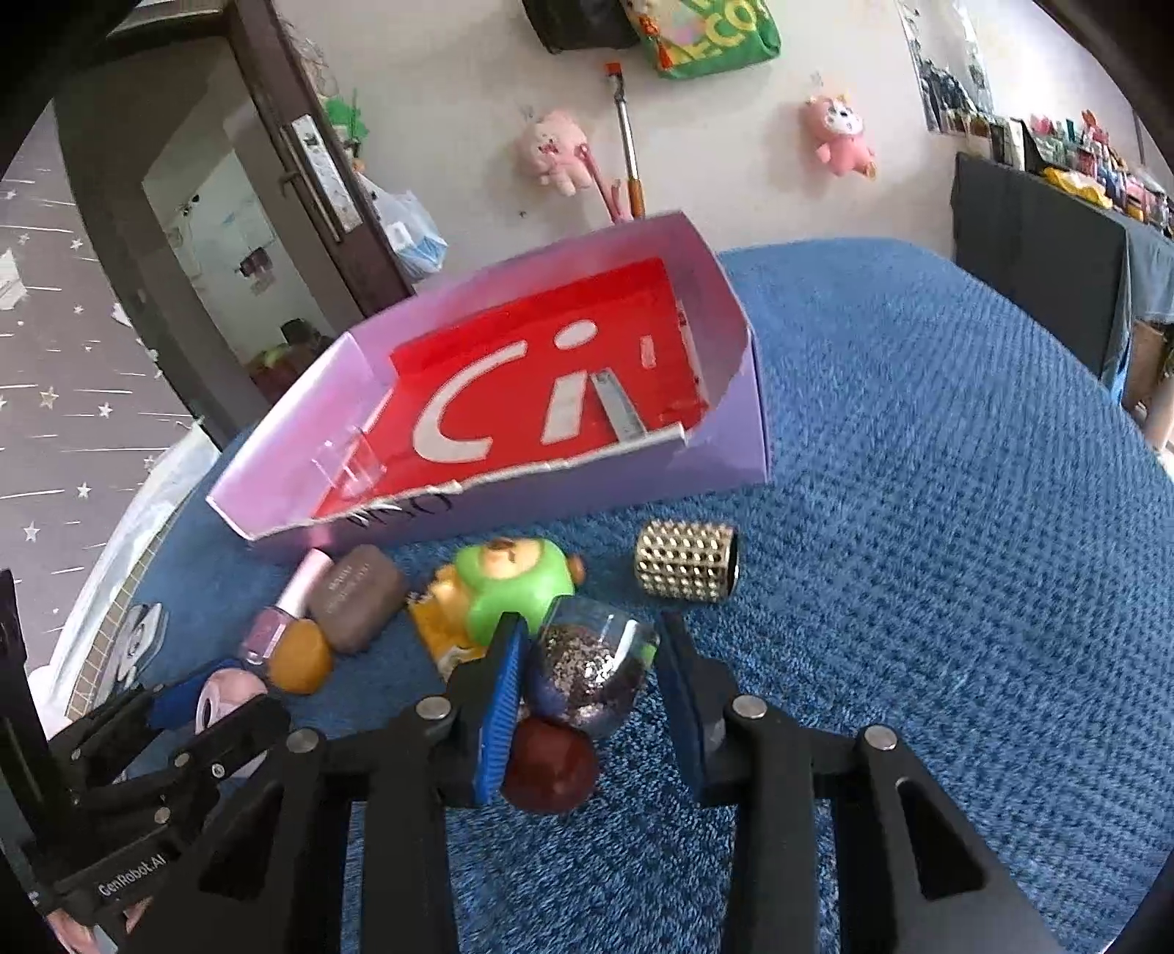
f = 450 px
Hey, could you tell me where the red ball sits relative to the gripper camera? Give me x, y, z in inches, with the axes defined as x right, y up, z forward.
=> (-0.3, -2.2, 3.3)
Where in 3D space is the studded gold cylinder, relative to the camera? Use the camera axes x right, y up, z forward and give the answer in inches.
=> (1.1, -0.6, 5.2)
